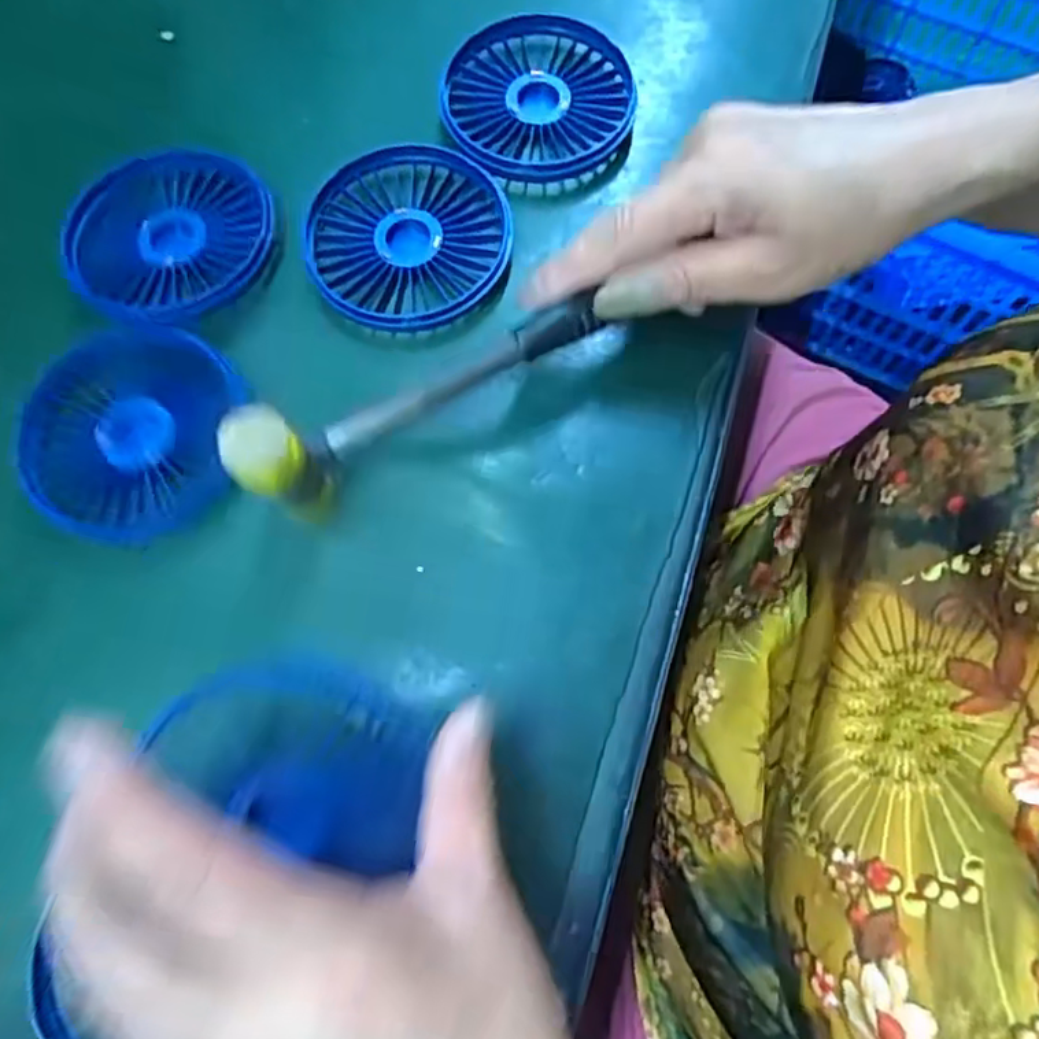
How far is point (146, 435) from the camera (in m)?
0.304
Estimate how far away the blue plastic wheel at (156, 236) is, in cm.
33.1
